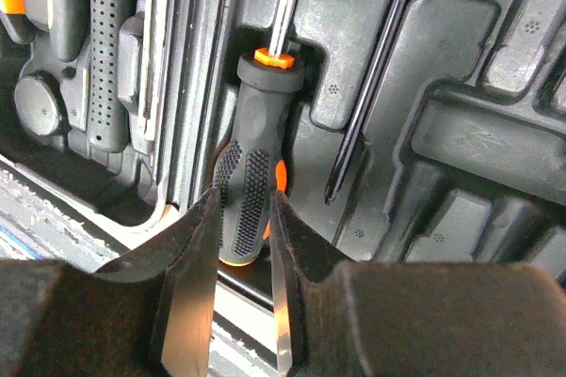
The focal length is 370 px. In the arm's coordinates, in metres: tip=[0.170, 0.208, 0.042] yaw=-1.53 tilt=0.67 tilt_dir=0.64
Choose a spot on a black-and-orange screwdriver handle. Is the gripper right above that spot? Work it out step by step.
Black-and-orange screwdriver handle: pixel (251, 149)
Spot straight below the gripper: (246, 198)
Gap right in the picture ≈ 0.004 m
Gap up in the picture ≈ 0.022 m
Picture right, in the arm's axes = (cos(yaw), sin(yaw)) = (cos(-1.53), sin(-1.53)) = (0.041, -0.999)
Picture up, in the arm's axes = (-sin(yaw), cos(yaw)) = (0.999, 0.041)
Move = gap right * picture right + gap up * picture up = 0.004 * (0.041, -0.999) + 0.022 * (0.999, 0.041) = (0.022, -0.003) m
Goal = tip + move = (0.170, 0.208) + (0.022, -0.003) = (0.192, 0.205) m
Distance to move = sqrt(0.022^2 + (-0.003)^2) = 0.022 m
Lined up (within 0.02 m)? 0.022 >= 0.02, so no
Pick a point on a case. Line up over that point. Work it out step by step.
Case: pixel (491, 115)
Spot straight below the gripper: (246, 198)
Gap right in the picture ≈ 0.081 m
Gap up in the picture ≈ 0.042 m
Picture right, in the arm's axes = (cos(yaw), sin(yaw)) = (cos(-1.53), sin(-1.53)) = (0.041, -0.999)
Picture up, in the arm's axes = (-sin(yaw), cos(yaw)) = (0.999, 0.041)
Move = gap right * picture right + gap up * picture up = 0.081 * (0.041, -0.999) + 0.042 * (0.999, 0.041) = (0.045, -0.079) m
Goal = tip + move = (0.170, 0.208) + (0.045, -0.079) = (0.215, 0.129) m
Distance to move = sqrt(0.045^2 + (-0.079)^2) = 0.091 m
Lined up before the move (within 0.02 m)? 0.091 >= 0.02, so no
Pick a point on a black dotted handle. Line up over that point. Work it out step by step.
Black dotted handle: pixel (104, 41)
Spot straight below the gripper: (246, 198)
Gap right in the picture ≈ -0.072 m
Gap up in the picture ≈ 0.061 m
Picture right, in the arm's axes = (cos(yaw), sin(yaw)) = (cos(-1.53), sin(-1.53)) = (0.041, -0.999)
Picture up, in the arm's axes = (-sin(yaw), cos(yaw)) = (0.999, 0.041)
Move = gap right * picture right + gap up * picture up = -0.072 * (0.041, -0.999) + 0.061 * (0.999, 0.041) = (0.058, 0.074) m
Goal = tip + move = (0.170, 0.208) + (0.058, 0.074) = (0.228, 0.282) m
Distance to move = sqrt(0.058^2 + 0.074^2) = 0.094 m
Lined up before the move (within 0.02 m)? 0.094 >= 0.02, so no
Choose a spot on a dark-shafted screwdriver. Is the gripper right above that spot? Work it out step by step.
Dark-shafted screwdriver: pixel (374, 87)
Spot straight below the gripper: (246, 198)
Gap right in the picture ≈ 0.046 m
Gap up in the picture ≈ 0.047 m
Picture right, in the arm's axes = (cos(yaw), sin(yaw)) = (cos(-1.53), sin(-1.53)) = (0.041, -0.999)
Picture up, in the arm's axes = (-sin(yaw), cos(yaw)) = (0.999, 0.041)
Move = gap right * picture right + gap up * picture up = 0.046 * (0.041, -0.999) + 0.047 * (0.999, 0.041) = (0.049, -0.044) m
Goal = tip + move = (0.170, 0.208) + (0.049, -0.044) = (0.219, 0.164) m
Distance to move = sqrt(0.049^2 + (-0.044)^2) = 0.066 m
Lined up (within 0.02 m)? 0.066 >= 0.02, so no
